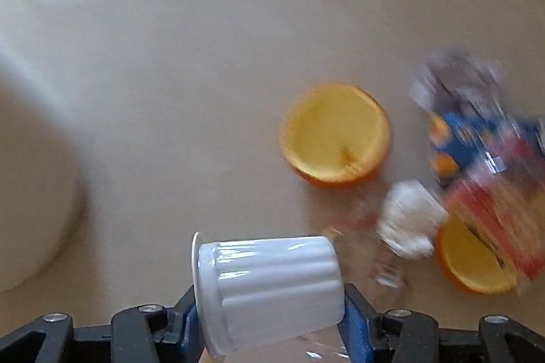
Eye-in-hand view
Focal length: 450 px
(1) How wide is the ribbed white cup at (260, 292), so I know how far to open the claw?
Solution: 4.1 cm
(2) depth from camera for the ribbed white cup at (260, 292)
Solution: 11.8 cm
